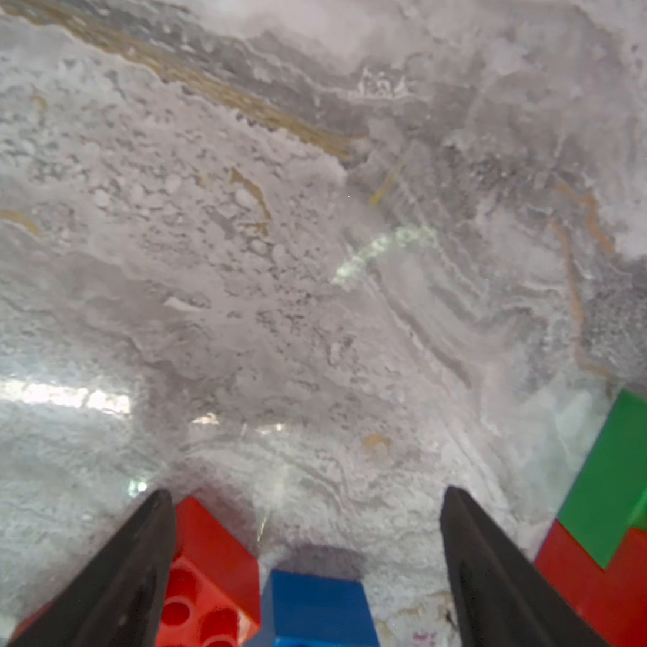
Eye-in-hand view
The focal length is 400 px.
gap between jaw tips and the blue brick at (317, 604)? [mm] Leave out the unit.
45

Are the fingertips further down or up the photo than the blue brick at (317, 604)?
up

